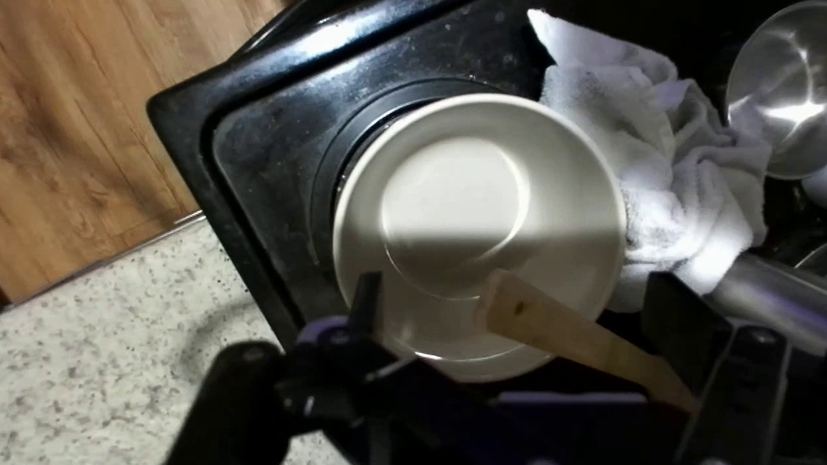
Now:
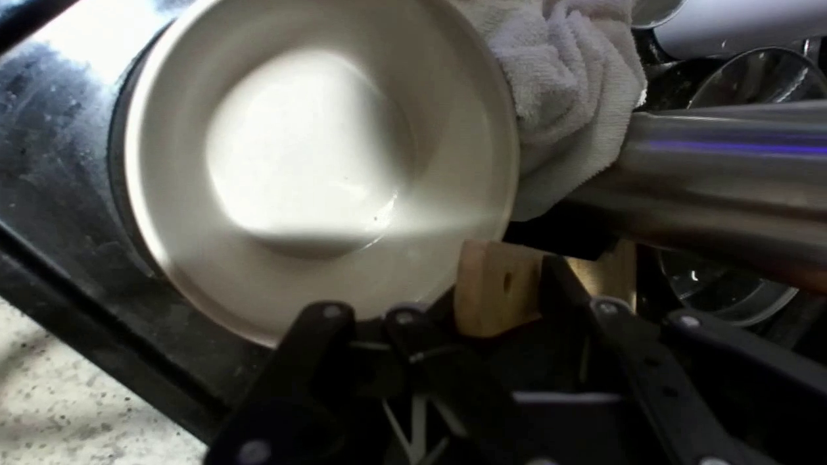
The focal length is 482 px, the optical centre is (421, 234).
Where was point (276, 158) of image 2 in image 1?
[428, 208]
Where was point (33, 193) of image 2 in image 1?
[264, 186]
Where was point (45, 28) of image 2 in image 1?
[306, 81]
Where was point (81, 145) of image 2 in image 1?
[302, 162]
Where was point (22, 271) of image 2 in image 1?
[242, 237]
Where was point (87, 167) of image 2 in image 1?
[301, 178]
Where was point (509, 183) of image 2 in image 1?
[603, 286]
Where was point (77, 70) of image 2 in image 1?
[316, 112]
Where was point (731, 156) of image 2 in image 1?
[811, 328]
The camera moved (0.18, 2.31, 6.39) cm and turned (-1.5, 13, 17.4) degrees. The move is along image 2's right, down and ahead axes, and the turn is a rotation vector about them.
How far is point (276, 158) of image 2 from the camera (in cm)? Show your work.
Same point in image 1: (428, 208)
Lens distortion: small
With the camera's turn undone = (428, 208) rotated by (1.5, -13, -17.4) degrees = (308, 211)
Shift in y = 211 - 158 = 53 px
Pixels from centre = 211 - 234 = -23 px
Depth = (focal length * move down - pixels from centre * move ahead) / shift = (482 * 2.31 - (-23) * 6.39) / 53 = (1113.42 - (-146.97)) / 53 = 1260.39 / 53 = 23.8 cm
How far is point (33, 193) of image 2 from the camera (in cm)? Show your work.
Same point in image 1: (264, 186)
Lens distortion: small
With the camera's turn undone = (264, 186) rotated by (1.5, -13, -17.4) degrees = (122, 240)
Shift in x = 122 - 33 = 89 px
Pixels from centre = 122 - 421 = -299 px
Depth = (focal length * move right - pixels from centre * move ahead) / shift = (482 * 0.18 - (-299) * 6.39) / 89 = (86.76 - (-1910.61)) / 89 = 1997.37 / 89 = 22.4 cm
